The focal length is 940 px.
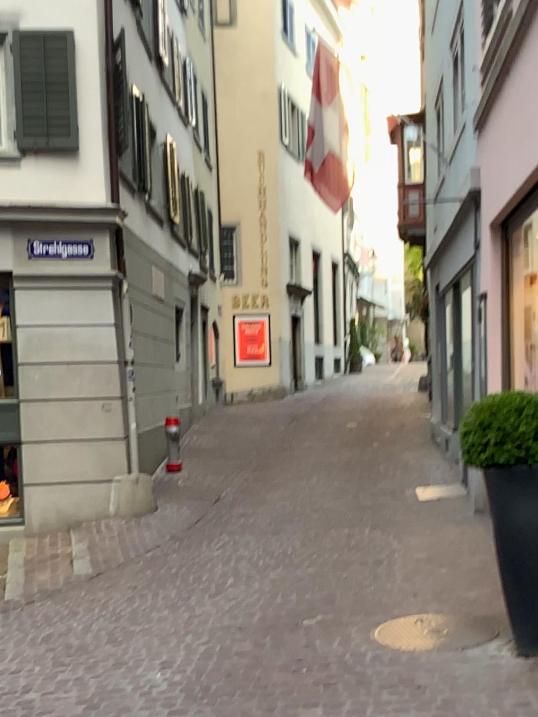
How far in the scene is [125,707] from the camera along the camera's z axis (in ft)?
14.2

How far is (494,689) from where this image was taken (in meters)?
4.11

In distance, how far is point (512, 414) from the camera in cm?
487

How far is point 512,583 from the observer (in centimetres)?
470

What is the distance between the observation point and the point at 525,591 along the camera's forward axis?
4.70 metres

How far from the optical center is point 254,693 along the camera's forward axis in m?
4.32
